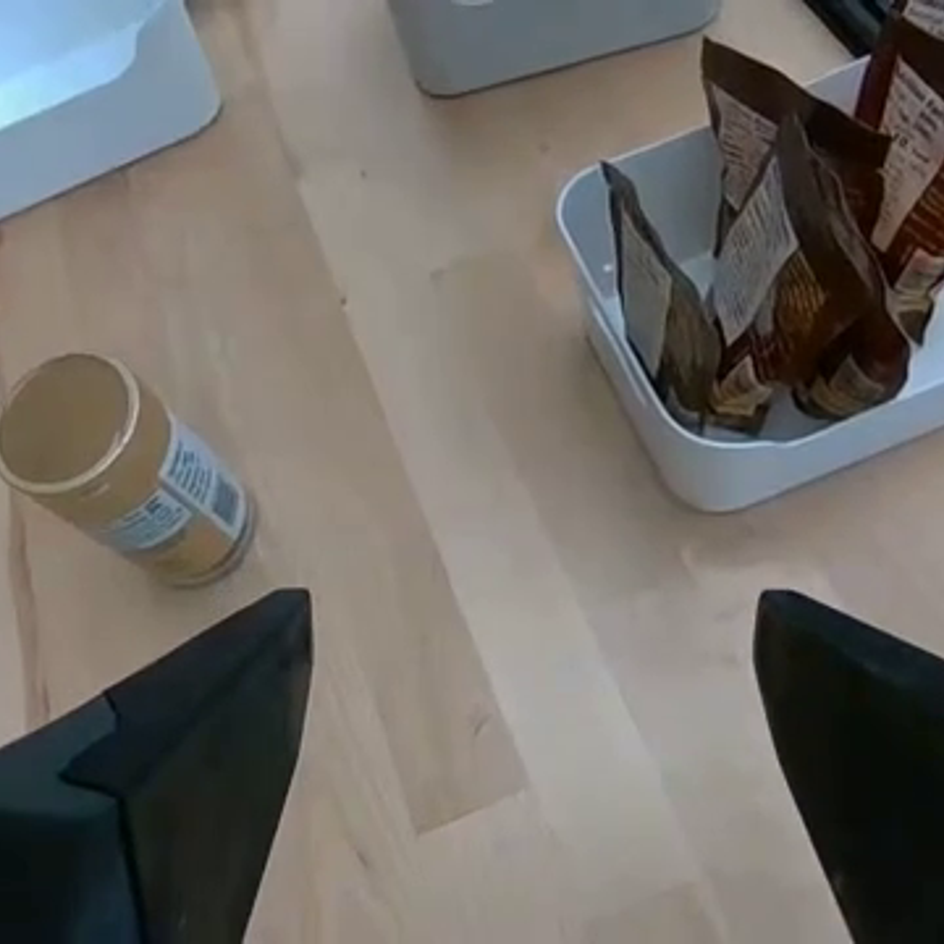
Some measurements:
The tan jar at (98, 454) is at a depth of 29.8 cm.
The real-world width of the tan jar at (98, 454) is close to 5.3 cm.
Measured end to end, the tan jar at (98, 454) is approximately 11.7 cm.
